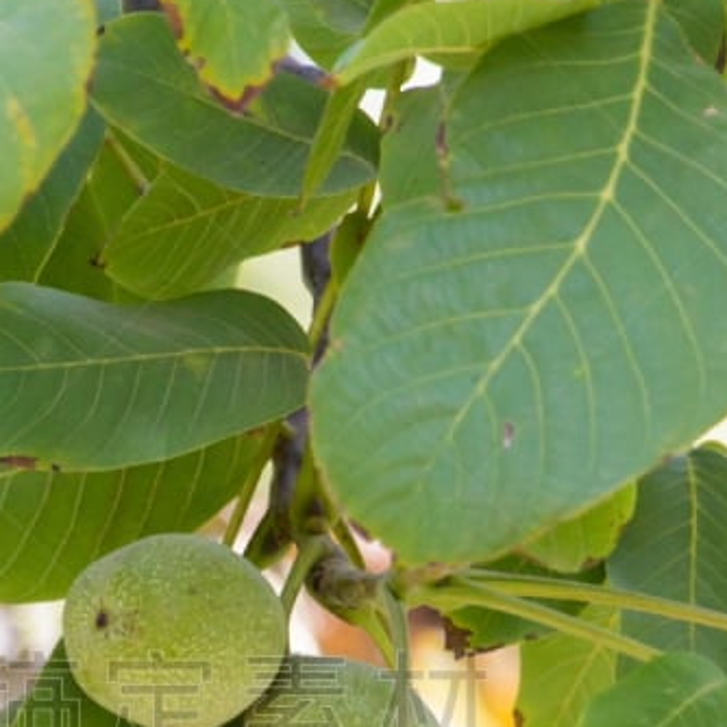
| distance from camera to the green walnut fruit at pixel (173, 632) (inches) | 24.8 |
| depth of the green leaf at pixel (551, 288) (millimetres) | 553 |
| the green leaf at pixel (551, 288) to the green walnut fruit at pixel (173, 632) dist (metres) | 0.116 |
